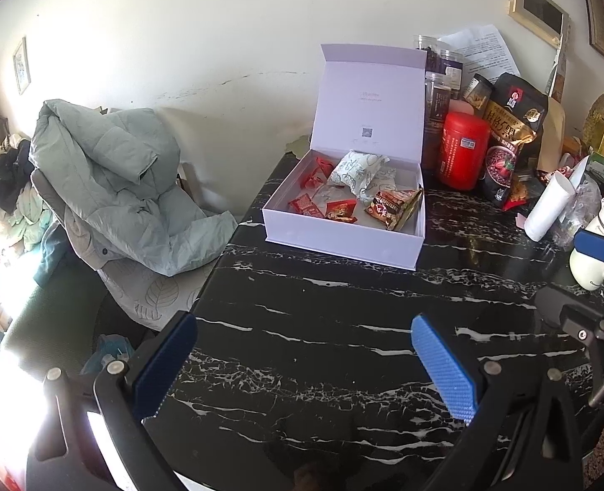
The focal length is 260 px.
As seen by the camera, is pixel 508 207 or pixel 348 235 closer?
pixel 348 235

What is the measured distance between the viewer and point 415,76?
0.42m

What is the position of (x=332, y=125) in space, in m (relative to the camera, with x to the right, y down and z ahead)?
(0.063, -0.244, 0.483)

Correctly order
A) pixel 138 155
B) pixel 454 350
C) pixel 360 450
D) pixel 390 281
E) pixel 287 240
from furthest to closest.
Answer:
pixel 138 155, pixel 287 240, pixel 390 281, pixel 360 450, pixel 454 350

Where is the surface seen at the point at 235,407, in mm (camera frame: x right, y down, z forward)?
(-68, 167, 219)

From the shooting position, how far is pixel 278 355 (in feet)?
0.86

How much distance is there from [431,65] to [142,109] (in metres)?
0.91

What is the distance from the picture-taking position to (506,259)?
325mm

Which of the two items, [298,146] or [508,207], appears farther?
[298,146]

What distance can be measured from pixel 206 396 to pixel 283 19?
795 mm

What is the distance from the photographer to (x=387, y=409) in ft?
0.68

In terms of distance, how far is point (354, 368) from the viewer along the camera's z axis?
0.804 feet

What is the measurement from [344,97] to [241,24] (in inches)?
15.73

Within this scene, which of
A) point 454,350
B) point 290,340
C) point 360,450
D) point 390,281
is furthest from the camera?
point 390,281

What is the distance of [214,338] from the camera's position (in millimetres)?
281

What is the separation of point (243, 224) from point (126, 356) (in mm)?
759

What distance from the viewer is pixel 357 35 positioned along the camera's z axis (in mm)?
475

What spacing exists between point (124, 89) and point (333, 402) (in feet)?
3.75

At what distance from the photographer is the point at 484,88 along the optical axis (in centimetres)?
39.9

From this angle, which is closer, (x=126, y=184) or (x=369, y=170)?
(x=369, y=170)

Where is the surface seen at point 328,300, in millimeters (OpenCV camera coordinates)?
(33, 68, 312)

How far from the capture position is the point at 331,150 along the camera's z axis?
1.608 feet

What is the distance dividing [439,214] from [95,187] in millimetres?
796
